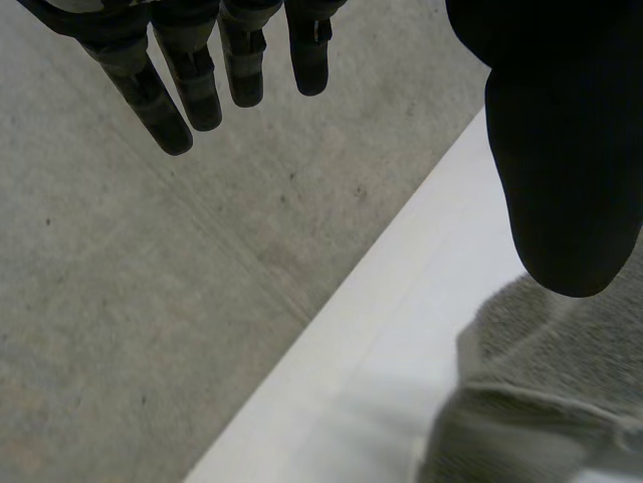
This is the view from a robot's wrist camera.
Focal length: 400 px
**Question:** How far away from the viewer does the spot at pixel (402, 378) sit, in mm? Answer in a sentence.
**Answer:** In this image, the depth of the spot at pixel (402, 378) is roughly 349 millimeters.

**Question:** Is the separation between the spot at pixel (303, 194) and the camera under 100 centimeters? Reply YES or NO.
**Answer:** YES.

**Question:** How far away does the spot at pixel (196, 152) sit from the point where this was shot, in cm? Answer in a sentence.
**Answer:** The estimated depth of the spot at pixel (196, 152) from the camera is 51.9 centimeters.

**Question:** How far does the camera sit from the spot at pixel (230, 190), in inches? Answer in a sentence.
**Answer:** The camera is separated from the spot at pixel (230, 190) by 21.1 inches.

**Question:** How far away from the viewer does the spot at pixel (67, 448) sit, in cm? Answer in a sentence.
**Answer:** Looking through the camera, the spot at pixel (67, 448) is about 41.8 centimeters away.

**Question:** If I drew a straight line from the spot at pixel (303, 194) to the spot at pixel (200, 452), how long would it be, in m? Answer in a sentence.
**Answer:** Going straight from the spot at pixel (303, 194) to the spot at pixel (200, 452) covers 0.370 meters.

